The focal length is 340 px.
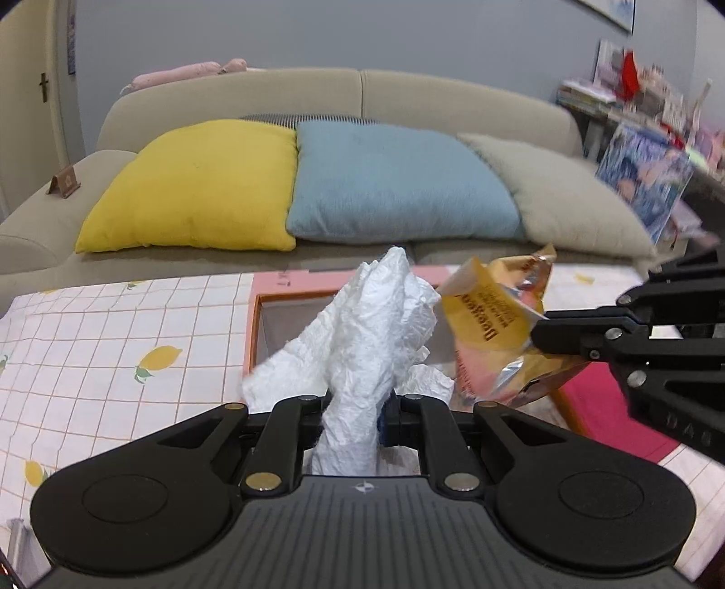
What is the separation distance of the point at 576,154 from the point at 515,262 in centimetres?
143.0

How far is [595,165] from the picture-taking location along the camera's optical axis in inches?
42.72

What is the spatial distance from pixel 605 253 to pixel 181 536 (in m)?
0.80

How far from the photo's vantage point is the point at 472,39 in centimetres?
100.2

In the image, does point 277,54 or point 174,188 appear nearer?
point 174,188

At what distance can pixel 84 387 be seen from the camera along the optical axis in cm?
28.6

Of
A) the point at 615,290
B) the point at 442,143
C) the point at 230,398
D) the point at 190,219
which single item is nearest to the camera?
the point at 230,398

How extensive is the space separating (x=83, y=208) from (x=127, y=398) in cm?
58.6

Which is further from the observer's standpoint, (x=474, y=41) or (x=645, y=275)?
(x=474, y=41)

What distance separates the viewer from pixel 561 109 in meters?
1.11

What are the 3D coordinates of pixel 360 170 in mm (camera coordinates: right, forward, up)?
(-6, 541, 222)

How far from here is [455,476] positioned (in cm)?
6.0

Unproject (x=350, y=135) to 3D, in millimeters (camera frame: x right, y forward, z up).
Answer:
(-27, 637, 344)

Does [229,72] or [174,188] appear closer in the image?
[174,188]

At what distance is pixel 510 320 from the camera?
162mm

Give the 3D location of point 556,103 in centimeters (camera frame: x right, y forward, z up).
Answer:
(90.9, 119.7, 93.9)

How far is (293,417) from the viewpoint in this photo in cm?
8.6

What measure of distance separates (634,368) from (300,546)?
0.406ft

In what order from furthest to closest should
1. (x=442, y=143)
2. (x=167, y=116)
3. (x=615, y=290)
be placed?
(x=167, y=116), (x=442, y=143), (x=615, y=290)

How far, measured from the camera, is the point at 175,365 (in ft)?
1.09

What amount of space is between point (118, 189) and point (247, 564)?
26.20 inches

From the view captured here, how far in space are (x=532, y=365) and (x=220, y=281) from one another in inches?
16.44

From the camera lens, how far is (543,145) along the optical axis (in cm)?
113.4
